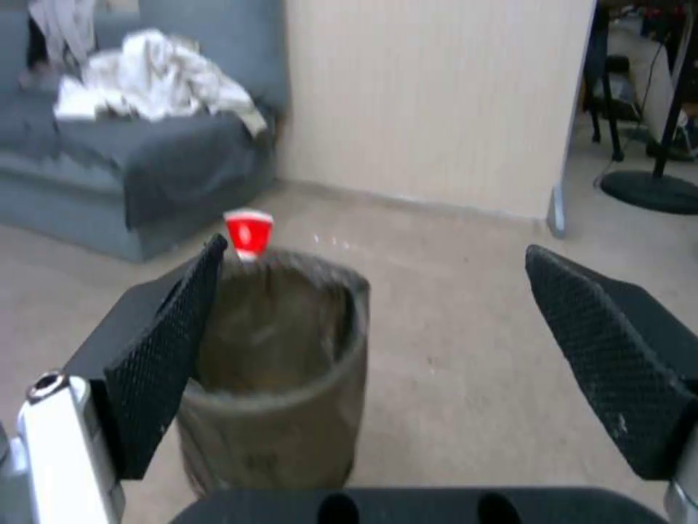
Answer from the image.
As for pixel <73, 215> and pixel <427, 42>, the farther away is pixel <427, 42>.
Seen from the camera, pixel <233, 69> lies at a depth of five feet.
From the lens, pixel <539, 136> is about four feet away.
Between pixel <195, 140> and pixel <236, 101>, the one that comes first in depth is pixel <195, 140>.
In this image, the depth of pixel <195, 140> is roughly four feet.
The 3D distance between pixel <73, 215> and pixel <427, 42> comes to four feet.
